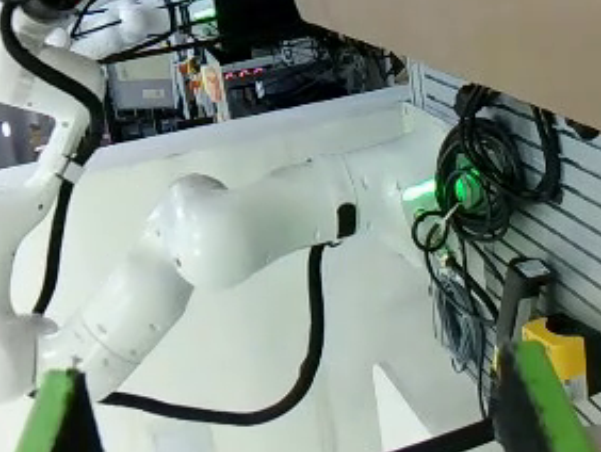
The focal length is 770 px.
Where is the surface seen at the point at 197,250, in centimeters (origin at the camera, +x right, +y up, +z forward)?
(-12.6, -3.1, 93.1)

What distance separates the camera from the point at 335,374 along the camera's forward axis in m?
2.145

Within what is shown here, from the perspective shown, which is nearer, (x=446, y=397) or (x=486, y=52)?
(x=486, y=52)

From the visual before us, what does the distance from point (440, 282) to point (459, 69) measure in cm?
50.2

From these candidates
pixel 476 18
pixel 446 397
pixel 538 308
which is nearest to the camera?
pixel 476 18

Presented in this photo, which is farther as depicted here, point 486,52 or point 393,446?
point 393,446

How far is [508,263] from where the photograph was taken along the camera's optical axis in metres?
0.852

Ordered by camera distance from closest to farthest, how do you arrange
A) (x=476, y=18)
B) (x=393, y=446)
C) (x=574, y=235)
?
(x=476, y=18) → (x=574, y=235) → (x=393, y=446)

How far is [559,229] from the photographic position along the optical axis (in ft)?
2.615

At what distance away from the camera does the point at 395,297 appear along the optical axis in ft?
6.968

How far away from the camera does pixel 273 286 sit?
2.046 m

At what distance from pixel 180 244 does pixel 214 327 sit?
1.126m

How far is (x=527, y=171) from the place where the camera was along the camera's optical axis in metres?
0.837

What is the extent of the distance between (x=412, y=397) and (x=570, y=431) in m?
1.082

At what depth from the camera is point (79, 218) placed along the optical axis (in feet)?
6.487

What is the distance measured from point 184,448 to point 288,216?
1.359 m

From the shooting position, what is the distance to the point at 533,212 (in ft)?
2.746

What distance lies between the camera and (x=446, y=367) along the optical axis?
1236 mm

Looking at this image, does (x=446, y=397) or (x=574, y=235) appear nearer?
(x=574, y=235)

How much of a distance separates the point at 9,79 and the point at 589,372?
2.572ft

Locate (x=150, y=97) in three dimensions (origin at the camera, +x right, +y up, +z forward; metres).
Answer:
(-0.787, 0.663, 3.920)

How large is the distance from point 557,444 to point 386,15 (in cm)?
69.4

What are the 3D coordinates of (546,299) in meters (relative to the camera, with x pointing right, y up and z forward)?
(0.277, -0.087, 0.841)
